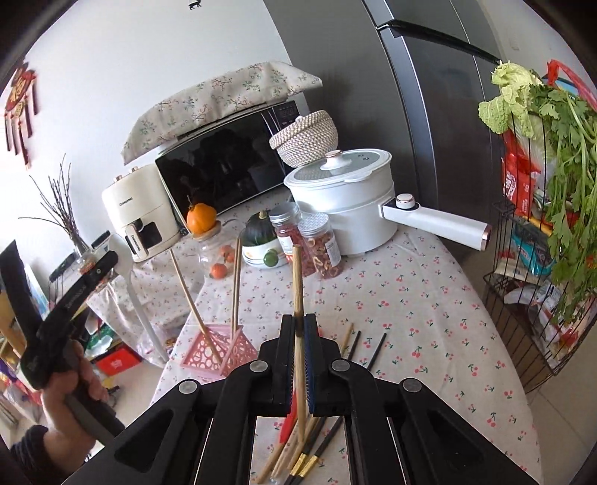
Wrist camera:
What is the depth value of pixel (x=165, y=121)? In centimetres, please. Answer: 44.4 centimetres
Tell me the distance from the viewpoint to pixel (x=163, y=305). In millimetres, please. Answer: 703 millimetres
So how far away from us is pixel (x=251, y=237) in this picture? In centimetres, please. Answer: 53.1 centimetres
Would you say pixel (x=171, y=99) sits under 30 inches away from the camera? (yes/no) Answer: Yes
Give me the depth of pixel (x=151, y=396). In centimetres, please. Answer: 67.8 centimetres
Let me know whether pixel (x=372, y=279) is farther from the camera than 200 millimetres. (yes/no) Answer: Yes
